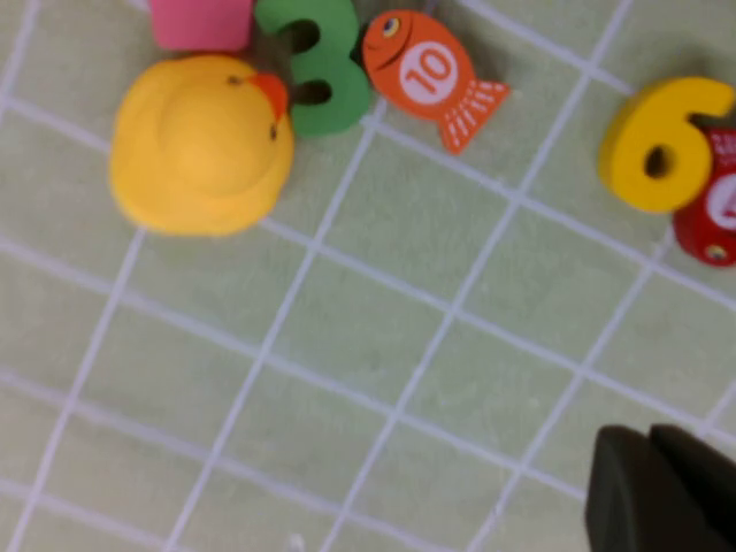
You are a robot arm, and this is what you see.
Where in the image do you see a yellow duck, and how far from the camera (in mm)? x=197, y=143, 182 mm
Need depth of the spot at x=644, y=398 from the camera. [mm] Reply in plain English. Approximately 246 mm.
Point to an orange fish. x=431, y=75
